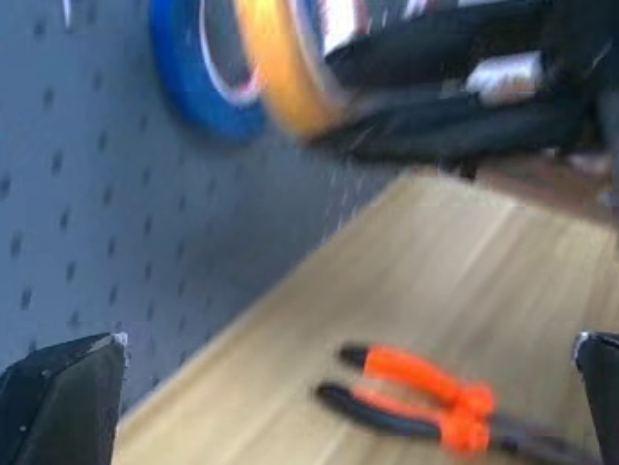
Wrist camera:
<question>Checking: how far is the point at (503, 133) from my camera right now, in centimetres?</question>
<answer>18.9 cm</answer>
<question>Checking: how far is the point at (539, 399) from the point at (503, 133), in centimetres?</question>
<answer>25.4 cm</answer>
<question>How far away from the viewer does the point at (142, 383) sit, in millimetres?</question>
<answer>357 mm</answer>
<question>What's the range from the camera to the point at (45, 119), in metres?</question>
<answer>0.252 m</answer>
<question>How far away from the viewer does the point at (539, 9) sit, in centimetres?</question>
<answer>20.5 cm</answer>
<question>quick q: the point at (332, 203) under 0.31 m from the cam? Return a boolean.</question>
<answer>False</answer>
